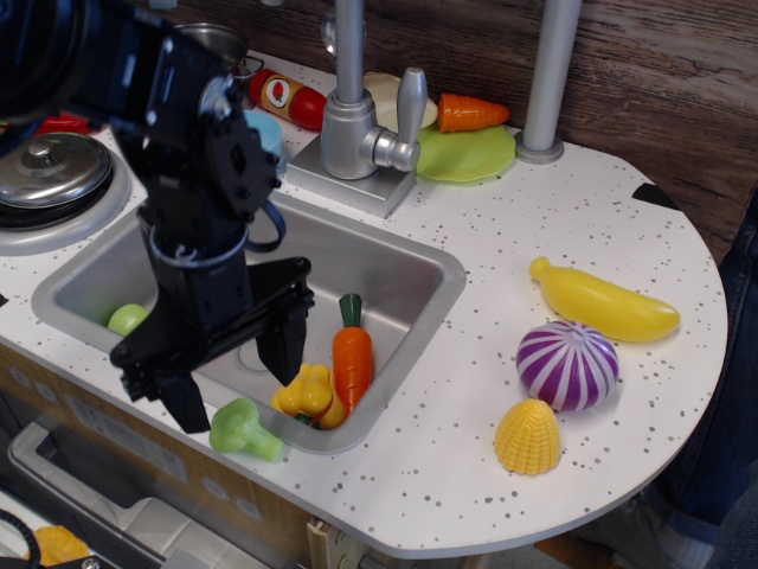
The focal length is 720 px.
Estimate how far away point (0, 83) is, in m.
0.172
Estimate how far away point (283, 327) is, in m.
0.349
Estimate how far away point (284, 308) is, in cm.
35.1
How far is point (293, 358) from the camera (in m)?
0.369
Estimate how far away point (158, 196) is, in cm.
27.9
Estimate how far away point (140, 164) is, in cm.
28.2
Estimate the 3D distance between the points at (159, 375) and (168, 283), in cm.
4.1
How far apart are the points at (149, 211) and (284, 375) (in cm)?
11.4
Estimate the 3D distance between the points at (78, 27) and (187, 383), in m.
0.187
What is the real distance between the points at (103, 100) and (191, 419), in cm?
18.2
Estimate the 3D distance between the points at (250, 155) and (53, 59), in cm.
11.0
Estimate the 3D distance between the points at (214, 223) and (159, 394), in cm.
9.6
